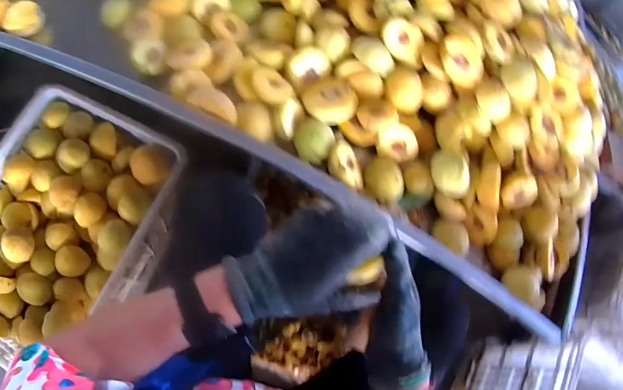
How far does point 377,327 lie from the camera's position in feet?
1.228

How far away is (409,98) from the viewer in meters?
0.621

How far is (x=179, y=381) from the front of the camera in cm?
34.8

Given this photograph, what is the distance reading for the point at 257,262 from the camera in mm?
349

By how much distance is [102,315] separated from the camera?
0.300m

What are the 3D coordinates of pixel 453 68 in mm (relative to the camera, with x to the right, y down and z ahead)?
(233, -199, 587)

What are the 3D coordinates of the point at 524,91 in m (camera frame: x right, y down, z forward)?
(0.360, -0.175, 0.578)

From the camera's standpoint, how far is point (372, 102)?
0.608m

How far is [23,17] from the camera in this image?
0.499 m

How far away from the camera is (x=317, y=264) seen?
1.082 feet

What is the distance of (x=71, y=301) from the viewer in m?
0.635
